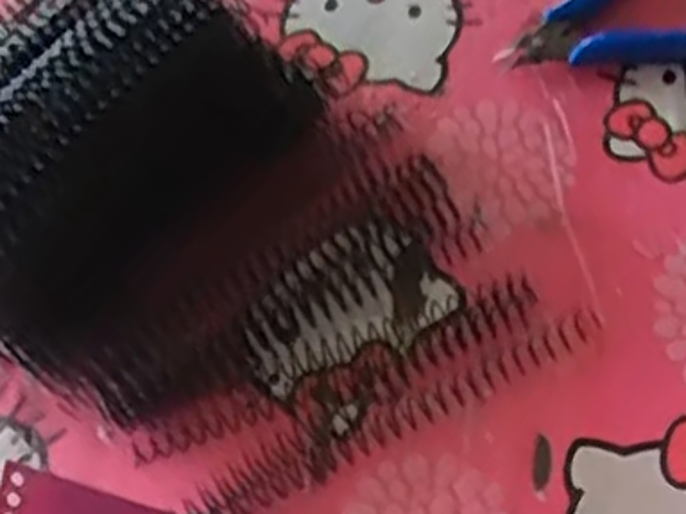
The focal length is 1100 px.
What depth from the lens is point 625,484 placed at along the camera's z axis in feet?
1.201

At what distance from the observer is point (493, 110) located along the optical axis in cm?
46.2

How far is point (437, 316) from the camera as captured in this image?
407mm

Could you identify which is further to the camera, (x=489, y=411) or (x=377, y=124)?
(x=377, y=124)

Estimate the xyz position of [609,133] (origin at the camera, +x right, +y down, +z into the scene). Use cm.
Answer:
(11.0, -5.1, 44.7)

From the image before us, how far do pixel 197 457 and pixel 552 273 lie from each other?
14.6cm

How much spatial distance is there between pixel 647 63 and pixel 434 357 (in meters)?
0.167

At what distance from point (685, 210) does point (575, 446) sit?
0.111 meters

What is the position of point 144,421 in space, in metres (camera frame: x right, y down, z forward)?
(-0.070, 0.060, 0.404)

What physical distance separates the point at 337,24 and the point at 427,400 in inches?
7.58

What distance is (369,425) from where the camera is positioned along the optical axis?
0.390 metres

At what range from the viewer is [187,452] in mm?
396

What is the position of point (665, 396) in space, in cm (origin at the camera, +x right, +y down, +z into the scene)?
(11.6, 5.0, 38.2)

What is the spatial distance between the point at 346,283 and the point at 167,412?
81 mm

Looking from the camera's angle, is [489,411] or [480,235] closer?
[489,411]

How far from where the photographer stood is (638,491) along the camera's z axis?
0.364 meters

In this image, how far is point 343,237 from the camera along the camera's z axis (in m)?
0.431

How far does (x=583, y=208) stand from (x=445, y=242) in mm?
58

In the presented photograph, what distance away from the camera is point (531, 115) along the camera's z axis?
1.500 feet

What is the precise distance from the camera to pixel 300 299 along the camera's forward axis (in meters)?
0.420
